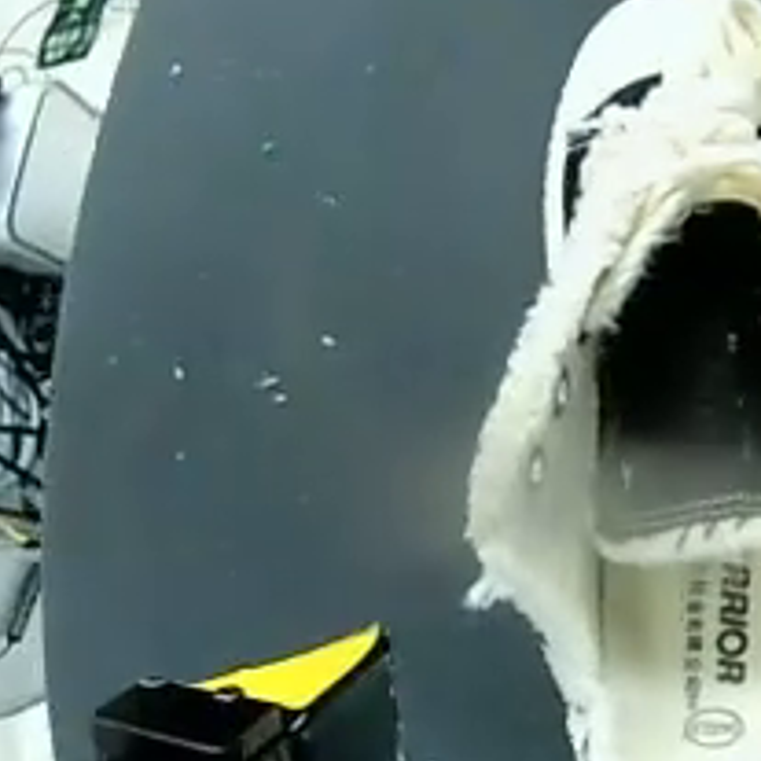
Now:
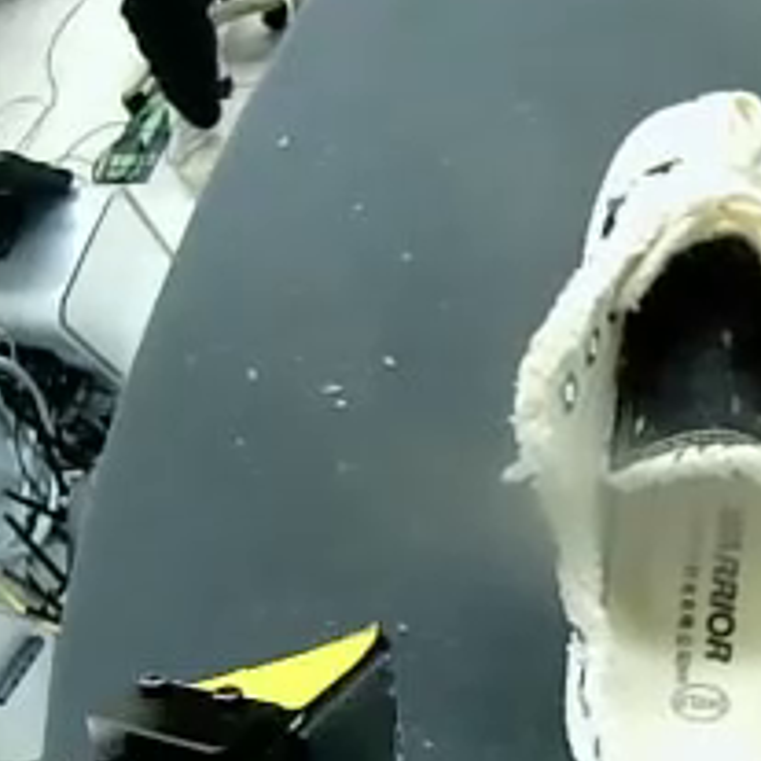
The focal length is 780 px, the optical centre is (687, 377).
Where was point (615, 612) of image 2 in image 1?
[615, 655]
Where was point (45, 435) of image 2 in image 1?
[16, 351]
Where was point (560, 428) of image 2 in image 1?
[534, 526]
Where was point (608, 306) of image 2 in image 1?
[578, 332]
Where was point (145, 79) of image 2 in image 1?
out of view
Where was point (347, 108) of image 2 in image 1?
[249, 17]
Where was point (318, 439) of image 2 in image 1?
[265, 442]
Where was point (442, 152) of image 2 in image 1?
[365, 60]
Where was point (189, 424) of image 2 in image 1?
[126, 438]
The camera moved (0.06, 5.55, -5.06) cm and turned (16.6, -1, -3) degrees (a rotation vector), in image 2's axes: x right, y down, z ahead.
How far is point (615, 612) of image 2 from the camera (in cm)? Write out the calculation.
In image 1: (615, 655)
Lens distortion: too large to triangulate
Estimated depth ≈ 20.7 cm
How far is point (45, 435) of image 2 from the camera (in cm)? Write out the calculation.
In image 1: (16, 351)
Lens distortion: too large to triangulate
Estimated depth ≈ 78.4 cm
